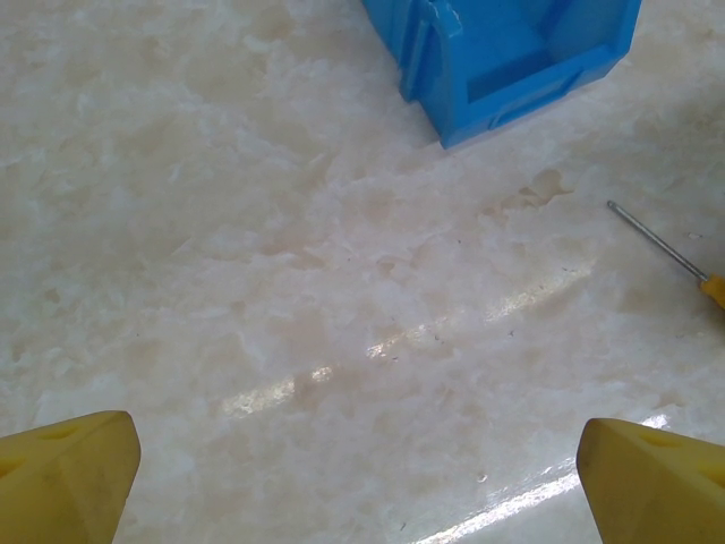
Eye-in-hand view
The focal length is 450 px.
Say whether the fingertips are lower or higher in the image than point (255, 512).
Higher
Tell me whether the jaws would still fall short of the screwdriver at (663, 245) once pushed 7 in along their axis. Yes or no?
Yes
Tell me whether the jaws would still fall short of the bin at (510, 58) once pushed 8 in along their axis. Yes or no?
Yes
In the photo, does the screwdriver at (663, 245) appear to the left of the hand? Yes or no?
No
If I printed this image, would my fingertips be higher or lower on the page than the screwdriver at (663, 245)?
Lower
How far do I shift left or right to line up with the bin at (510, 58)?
5 in right
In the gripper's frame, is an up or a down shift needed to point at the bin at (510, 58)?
Up
